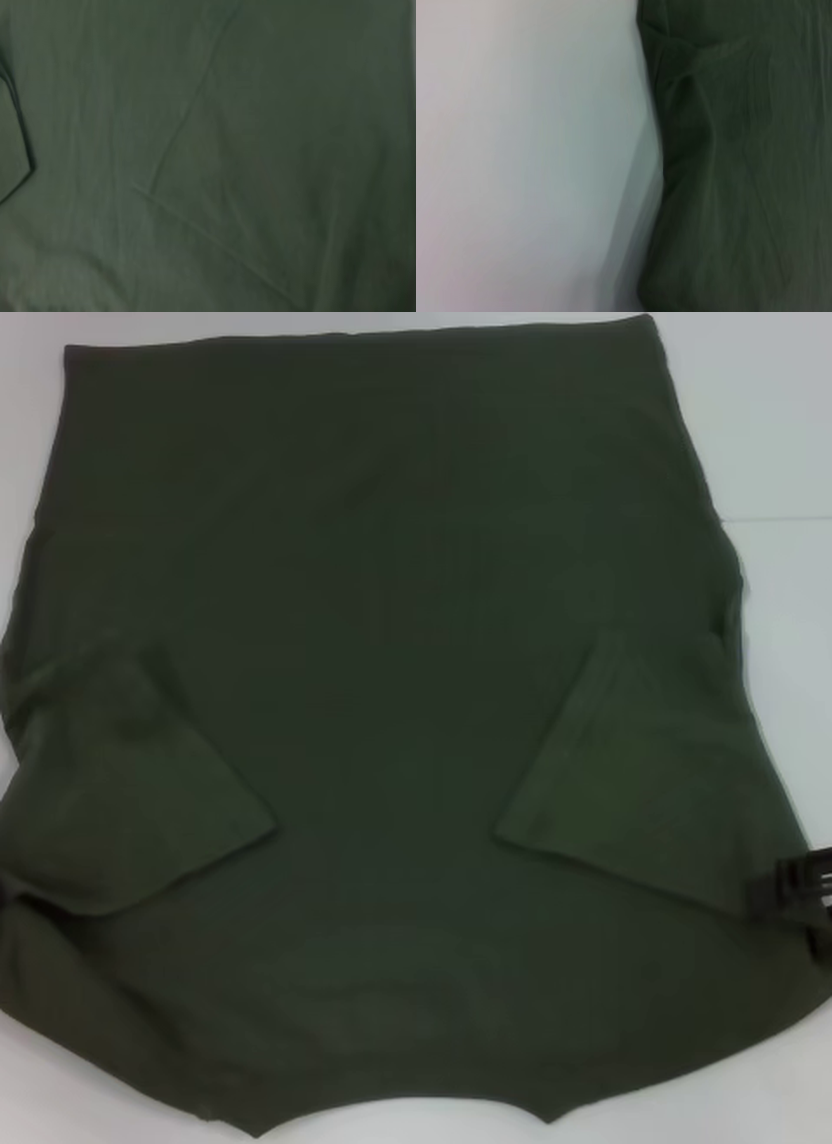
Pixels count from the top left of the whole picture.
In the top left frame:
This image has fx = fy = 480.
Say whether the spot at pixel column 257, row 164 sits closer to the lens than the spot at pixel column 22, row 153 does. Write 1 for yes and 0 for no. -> 1
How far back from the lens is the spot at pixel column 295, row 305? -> 8.7 inches
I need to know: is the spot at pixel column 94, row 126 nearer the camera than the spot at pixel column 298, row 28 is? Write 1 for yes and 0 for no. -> 0
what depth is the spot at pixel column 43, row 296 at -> 14.0 inches
